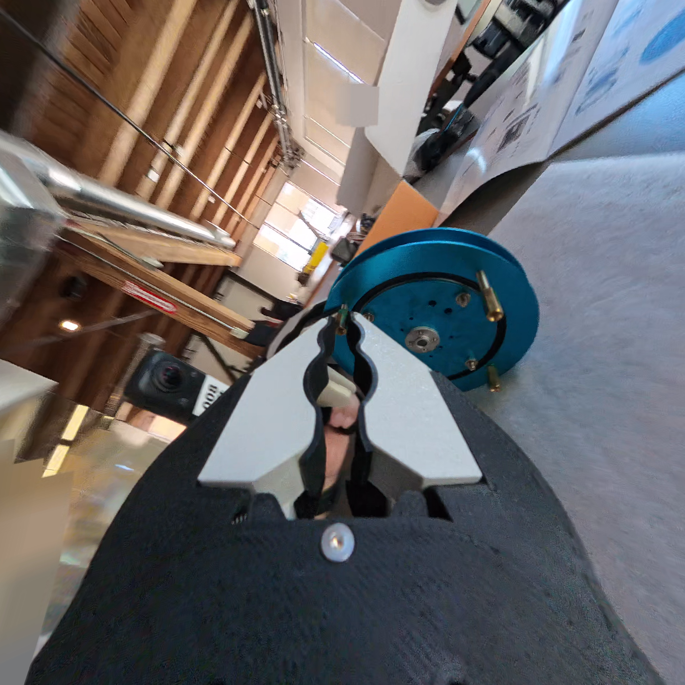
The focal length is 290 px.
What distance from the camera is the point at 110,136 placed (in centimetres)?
291.3

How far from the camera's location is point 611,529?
4.07 inches

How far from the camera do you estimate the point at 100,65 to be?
2693mm

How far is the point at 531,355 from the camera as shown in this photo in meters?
0.171

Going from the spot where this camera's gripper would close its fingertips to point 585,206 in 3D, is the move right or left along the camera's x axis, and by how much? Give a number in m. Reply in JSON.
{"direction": "right", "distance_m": 0.166}

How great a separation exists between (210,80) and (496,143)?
17.087ft

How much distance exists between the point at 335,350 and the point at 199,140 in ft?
19.253

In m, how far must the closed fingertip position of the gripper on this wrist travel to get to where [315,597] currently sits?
0.121

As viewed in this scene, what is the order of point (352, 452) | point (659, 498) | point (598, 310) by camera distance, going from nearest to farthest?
point (659, 498)
point (598, 310)
point (352, 452)

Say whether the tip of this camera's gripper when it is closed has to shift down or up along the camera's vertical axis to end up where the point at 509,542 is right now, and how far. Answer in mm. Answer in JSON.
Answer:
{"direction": "down", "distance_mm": 50}

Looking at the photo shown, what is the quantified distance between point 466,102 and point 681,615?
2.761 metres

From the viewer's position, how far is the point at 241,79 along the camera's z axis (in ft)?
15.107

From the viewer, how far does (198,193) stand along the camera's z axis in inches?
193.41

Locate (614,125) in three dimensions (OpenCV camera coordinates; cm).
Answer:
(20.5, -16.3, 21.6)

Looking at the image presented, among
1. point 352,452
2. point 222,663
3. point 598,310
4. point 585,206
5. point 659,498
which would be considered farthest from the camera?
point 352,452

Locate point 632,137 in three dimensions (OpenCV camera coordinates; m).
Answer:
(0.195, -0.138, 0.193)

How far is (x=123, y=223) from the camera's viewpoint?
3.599m

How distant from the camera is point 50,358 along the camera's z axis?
11.838 ft

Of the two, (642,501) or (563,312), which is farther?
(563,312)

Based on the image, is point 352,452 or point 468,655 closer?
point 468,655

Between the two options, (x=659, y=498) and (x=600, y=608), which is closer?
(x=600, y=608)

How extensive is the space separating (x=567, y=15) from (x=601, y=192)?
0.373m

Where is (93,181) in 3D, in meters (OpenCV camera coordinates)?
(-2.249, -1.453, 2.593)

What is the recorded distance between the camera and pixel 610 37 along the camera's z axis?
0.886ft

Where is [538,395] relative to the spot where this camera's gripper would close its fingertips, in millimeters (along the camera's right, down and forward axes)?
(107, 42, 1)

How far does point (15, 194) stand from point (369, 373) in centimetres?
262.4

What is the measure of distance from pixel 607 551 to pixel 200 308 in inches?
117.78
